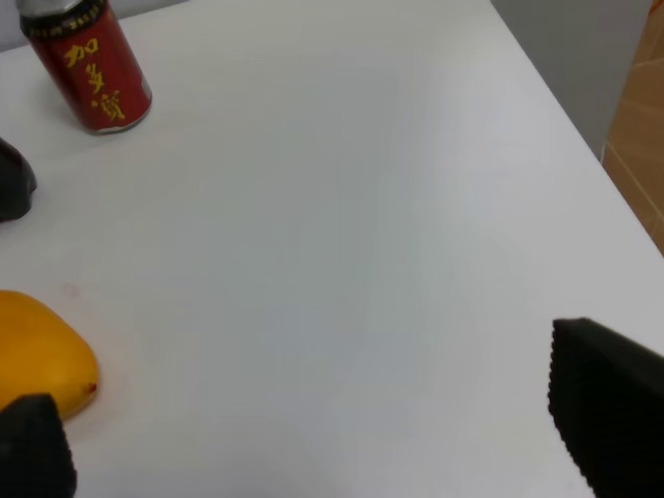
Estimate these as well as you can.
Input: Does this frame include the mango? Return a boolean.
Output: True
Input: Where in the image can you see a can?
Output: [88, 64]
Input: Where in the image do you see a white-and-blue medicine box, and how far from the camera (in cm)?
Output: I can't tell, because I don't see any white-and-blue medicine box.
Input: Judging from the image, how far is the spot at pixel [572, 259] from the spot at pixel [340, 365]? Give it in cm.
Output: About 15.4 cm apart.
